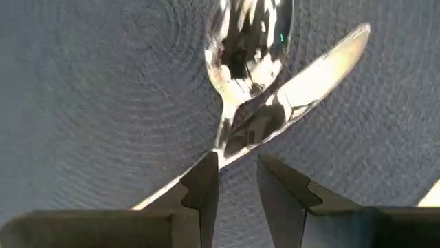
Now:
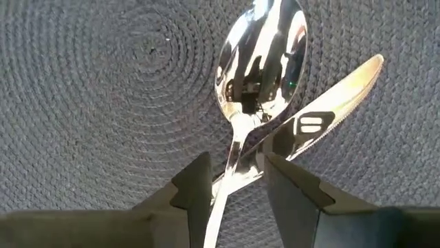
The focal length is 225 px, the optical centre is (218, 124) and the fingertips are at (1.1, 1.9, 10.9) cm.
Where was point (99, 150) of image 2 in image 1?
[94, 127]
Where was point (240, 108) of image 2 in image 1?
[229, 80]
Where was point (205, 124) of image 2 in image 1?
[197, 98]
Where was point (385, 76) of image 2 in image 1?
[372, 47]
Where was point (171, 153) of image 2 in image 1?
[164, 129]
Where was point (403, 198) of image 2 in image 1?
[390, 168]
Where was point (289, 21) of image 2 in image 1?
out of view
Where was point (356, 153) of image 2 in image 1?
[344, 124]
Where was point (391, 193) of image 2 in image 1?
[378, 163]
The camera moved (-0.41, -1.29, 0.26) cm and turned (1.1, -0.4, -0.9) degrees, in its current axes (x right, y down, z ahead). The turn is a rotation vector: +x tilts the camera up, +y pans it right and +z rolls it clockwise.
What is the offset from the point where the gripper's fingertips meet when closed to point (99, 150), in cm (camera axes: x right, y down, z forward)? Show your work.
In image 1: (94, 127)
Lens distortion: small
Without the rotation = (94, 127) rotated by (-1.1, 0.4, 0.9) degrees = (96, 129)
Parallax in y = 129 - 150 = -21 px
Pixels from centre = 129 - 124 = 5 px
Depth = (focal length * move down - pixels from centre * move ahead) / parallax = (225 * (-1.29) - 5 * 0.26) / (-21) = (-290.25 - 1.3) / (-21) = -291.55 / (-21) = 13.9 cm
Right of the camera = (x - centre x) * depth / focal length = (99 - 218) * 13.9 / 225 = -7.4 cm
Down from the camera = (y - centre y) * depth / focal length = (150 - 124) * 13.9 / 225 = 1.6 cm
From the fingertips = (right, down, depth) - fingertips = (-7.4, 1.6, 13.9) - (1.1, 1.9, 10.9) = (-8.5, -0.3, 3.0) cm
Between the fingers? no
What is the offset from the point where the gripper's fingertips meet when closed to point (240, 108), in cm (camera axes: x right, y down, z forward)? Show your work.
In image 1: (229, 80)
Lens distortion: small
Without the rotation = (229, 80) rotated by (-1.1, 0.4, 0.9) degrees = (231, 85)
Parallax in y = 85 - 108 = -23 px
Pixels from centre = 85 - 124 = -39 px
Depth = (focal length * move down - pixels from centre * move ahead) / parallax = (225 * (-1.29) - (-39) * 0.26) / (-23) = (-290.25 - (-10.14)) / (-23) = -280.11 / (-23) = 12.2 cm
Right of the camera = (x - centre x) * depth / focal length = (240 - 218) * 12.2 / 225 = 1.2 cm
Down from the camera = (y - centre y) * depth / focal length = (108 - 124) * 12.2 / 225 = -0.9 cm
From the fingertips = (right, down, depth) - fingertips = (1.2, -0.9, 12.2) - (1.1, 1.9, 10.9) = (0.1, -2.8, 1.3) cm
Between the fingers? no
